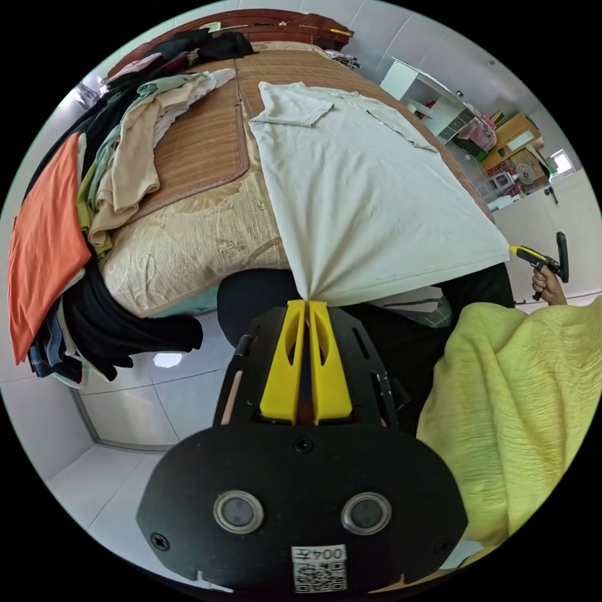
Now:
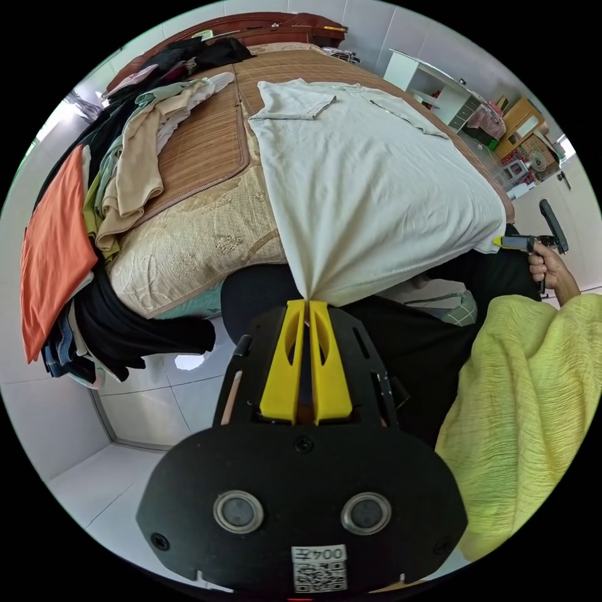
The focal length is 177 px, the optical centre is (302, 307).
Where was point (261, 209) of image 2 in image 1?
[262, 218]
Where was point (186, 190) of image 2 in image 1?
[184, 190]
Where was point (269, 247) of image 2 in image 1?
[269, 254]
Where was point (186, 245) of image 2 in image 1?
[188, 247]
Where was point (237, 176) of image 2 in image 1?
[237, 180]
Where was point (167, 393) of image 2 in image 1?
[150, 391]
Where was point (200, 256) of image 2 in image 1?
[201, 258]
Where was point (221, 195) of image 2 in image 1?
[223, 199]
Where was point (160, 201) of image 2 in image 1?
[156, 198]
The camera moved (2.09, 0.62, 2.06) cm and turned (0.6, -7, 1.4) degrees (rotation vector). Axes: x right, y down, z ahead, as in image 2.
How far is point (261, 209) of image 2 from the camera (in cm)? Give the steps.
Match in image 1: (262, 218)
Lens distortion: too large to triangulate
Estimated depth: about 18.3 cm
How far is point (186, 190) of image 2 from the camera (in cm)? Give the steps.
Match in image 1: (184, 190)
Lens distortion: too large to triangulate
Estimated depth: about 21.2 cm
